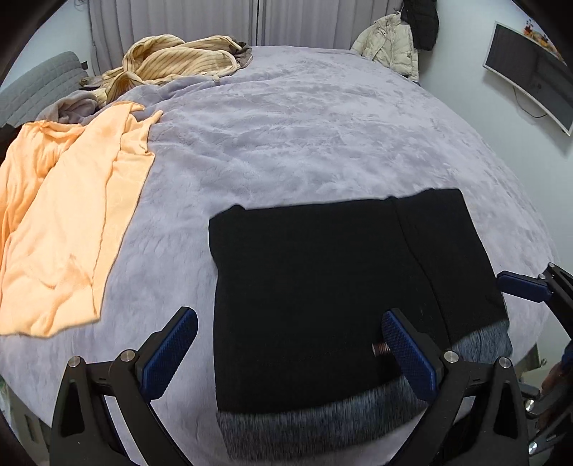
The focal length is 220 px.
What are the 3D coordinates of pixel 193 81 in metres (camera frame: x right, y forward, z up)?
(-0.292, 0.499, 0.500)

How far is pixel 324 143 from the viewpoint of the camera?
0.330 m

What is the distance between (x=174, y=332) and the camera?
0.275 ft

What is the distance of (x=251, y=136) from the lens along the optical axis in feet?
1.101

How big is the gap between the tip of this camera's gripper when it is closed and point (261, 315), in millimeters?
21

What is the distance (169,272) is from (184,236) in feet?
0.151

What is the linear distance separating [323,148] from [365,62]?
1.046 m

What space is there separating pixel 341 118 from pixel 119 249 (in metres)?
0.441

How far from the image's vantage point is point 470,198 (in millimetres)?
276

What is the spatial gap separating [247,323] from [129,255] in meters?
0.178

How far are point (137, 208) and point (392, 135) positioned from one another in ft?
1.504

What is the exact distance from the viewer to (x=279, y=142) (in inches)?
12.95

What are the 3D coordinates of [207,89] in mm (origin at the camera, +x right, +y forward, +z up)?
(-225, 473, 430)

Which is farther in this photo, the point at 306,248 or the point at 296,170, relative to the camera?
the point at 296,170

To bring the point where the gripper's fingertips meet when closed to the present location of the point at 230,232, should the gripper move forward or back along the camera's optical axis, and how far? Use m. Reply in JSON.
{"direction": "forward", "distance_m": 0.054}

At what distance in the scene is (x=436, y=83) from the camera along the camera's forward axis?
3.720 feet

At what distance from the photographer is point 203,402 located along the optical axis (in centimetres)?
13.3

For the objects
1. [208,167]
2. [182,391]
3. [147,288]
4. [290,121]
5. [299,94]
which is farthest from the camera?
[299,94]

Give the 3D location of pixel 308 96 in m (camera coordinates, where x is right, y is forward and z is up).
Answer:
(0.048, 0.430, 0.344)

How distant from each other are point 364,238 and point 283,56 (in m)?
1.068

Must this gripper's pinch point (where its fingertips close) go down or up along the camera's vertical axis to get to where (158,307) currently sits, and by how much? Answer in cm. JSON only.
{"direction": "down", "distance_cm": 2.5}

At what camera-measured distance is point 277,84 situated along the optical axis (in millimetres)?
475

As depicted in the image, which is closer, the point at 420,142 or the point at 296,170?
the point at 296,170

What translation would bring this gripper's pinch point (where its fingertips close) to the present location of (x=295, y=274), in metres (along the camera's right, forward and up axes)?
(0.005, 0.023, 0.014)

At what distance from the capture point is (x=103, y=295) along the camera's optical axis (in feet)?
0.574

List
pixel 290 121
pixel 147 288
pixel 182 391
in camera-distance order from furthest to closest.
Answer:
pixel 290 121, pixel 147 288, pixel 182 391

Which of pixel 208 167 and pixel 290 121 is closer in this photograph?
pixel 208 167
